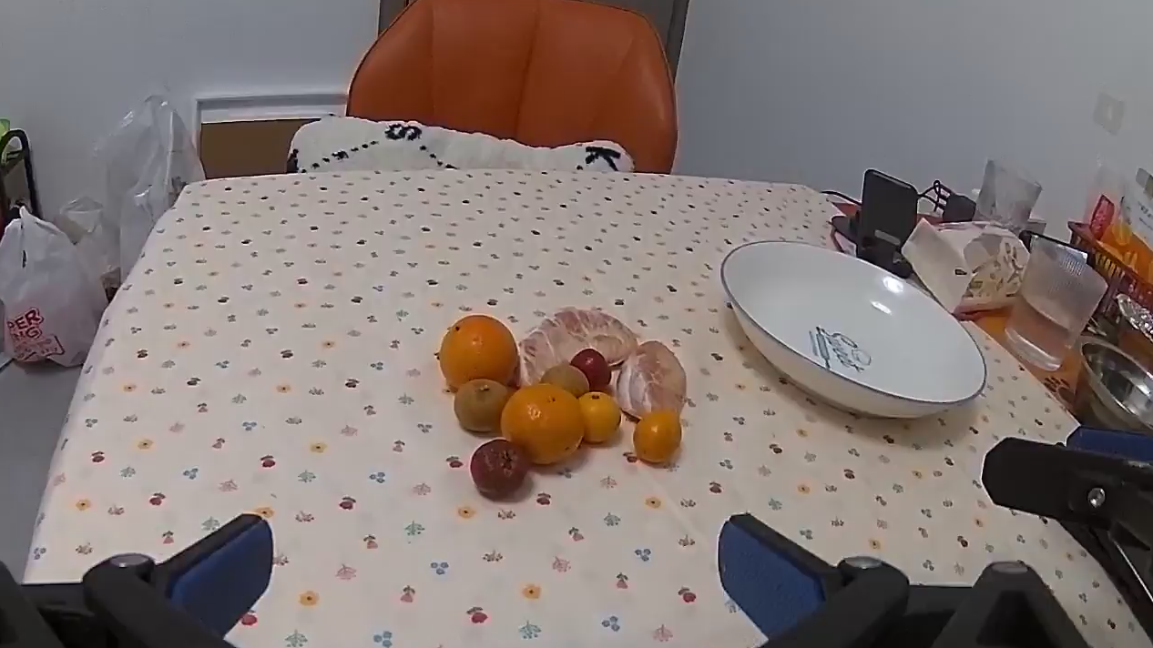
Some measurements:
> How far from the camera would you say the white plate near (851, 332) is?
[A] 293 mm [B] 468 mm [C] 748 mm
[B] 468 mm
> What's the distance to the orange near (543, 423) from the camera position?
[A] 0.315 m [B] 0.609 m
[A] 0.315 m
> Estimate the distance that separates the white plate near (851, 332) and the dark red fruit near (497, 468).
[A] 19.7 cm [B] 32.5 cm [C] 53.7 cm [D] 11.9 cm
[B] 32.5 cm
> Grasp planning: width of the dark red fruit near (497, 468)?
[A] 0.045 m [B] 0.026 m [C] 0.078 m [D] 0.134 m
[B] 0.026 m
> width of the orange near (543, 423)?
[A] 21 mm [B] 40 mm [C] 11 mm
[B] 40 mm
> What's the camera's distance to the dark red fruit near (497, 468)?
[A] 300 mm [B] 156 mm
[A] 300 mm
